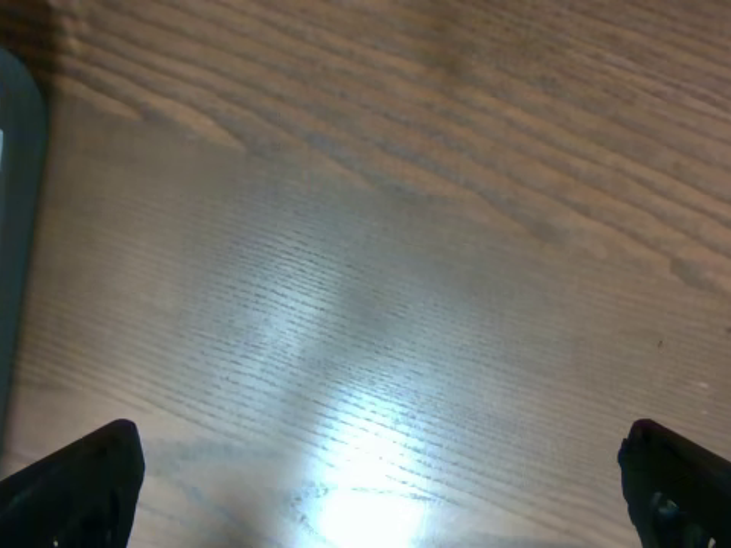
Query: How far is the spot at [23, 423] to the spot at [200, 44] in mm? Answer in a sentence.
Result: Measured point to point, the spot at [23, 423] and the spot at [200, 44] are 278 millimetres apart.
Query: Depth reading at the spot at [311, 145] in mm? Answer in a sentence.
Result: From the viewpoint of this photo, the spot at [311, 145] is 270 millimetres away.
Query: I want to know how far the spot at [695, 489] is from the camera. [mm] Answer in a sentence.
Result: From where the picture was taken, the spot at [695, 489] is about 71 millimetres away.
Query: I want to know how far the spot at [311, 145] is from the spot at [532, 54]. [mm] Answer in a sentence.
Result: A straight line from the spot at [311, 145] to the spot at [532, 54] would be 123 millimetres long.
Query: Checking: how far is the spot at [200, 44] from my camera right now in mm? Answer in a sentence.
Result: From where the picture was taken, the spot at [200, 44] is about 263 millimetres away.
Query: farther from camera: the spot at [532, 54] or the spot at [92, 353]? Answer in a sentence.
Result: Between the spot at [92, 353] and the spot at [532, 54], the one that lies farther from the camera is the spot at [92, 353].
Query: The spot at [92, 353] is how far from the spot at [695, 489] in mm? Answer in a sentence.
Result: The spot at [92, 353] lies at a distance from the spot at [695, 489] of about 335 millimetres.
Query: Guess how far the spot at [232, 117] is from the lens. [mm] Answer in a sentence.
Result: The estimated depth of the spot at [232, 117] from the camera is 271 millimetres.
